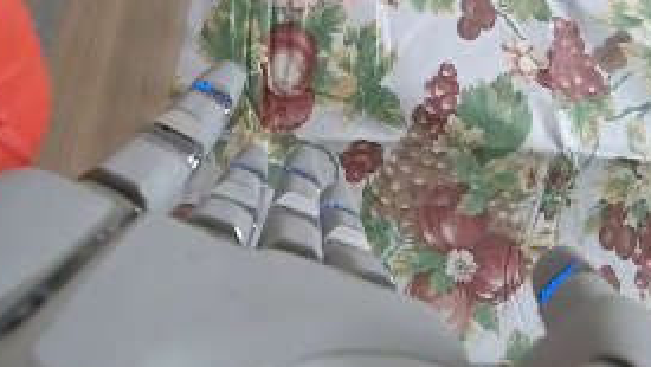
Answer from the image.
> What is the distance between the camera and the spot at pixel (498, 138) in millimetres? Answer in JSON.
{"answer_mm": 503}
> Report the depth value at the spot at pixel (595, 36). (in millimetres) Answer in JSON.
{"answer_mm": 533}
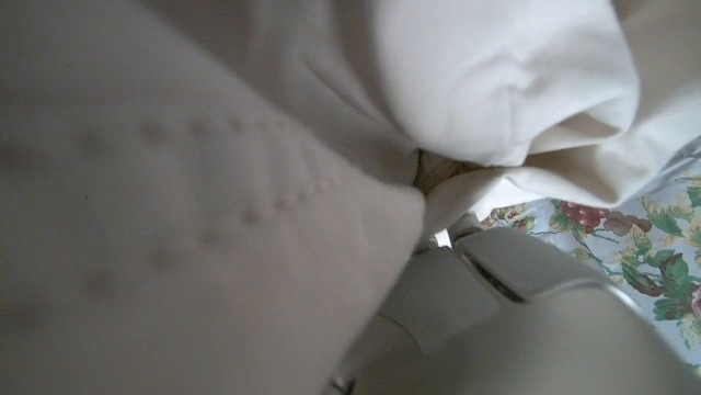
> What is the distance between the camera and the spot at pixel (565, 245) in millimetres? Answer in JSON.
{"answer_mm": 451}
> Report the depth value at the spot at pixel (544, 214). (in millimetres) Answer in JSON.
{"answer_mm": 477}
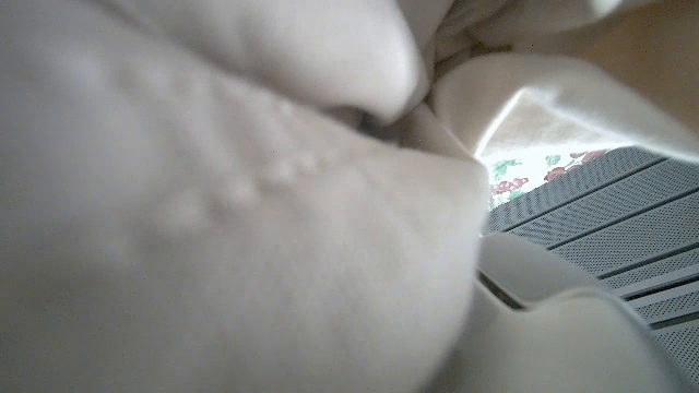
> What is the distance between the camera and the spot at pixel (534, 182) in millimetres? Answer in JSON.
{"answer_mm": 615}
